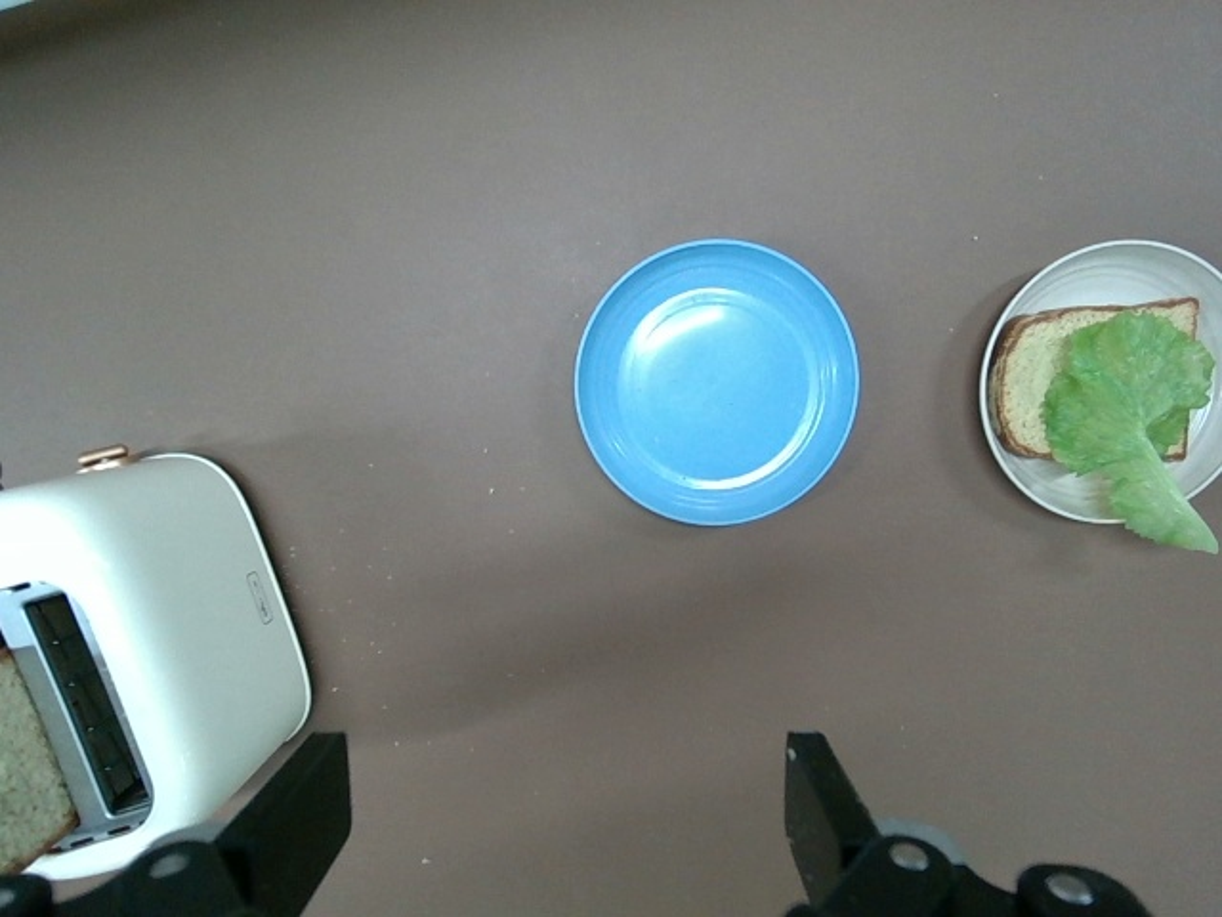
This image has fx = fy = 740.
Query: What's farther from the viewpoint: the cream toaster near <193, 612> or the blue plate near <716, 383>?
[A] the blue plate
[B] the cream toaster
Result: A
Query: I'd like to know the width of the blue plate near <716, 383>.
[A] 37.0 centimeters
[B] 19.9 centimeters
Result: B
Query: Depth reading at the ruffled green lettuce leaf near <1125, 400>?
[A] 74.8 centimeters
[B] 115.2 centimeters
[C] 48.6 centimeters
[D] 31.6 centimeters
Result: C
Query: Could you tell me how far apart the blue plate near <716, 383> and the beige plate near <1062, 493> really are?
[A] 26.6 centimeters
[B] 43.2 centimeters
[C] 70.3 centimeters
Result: A
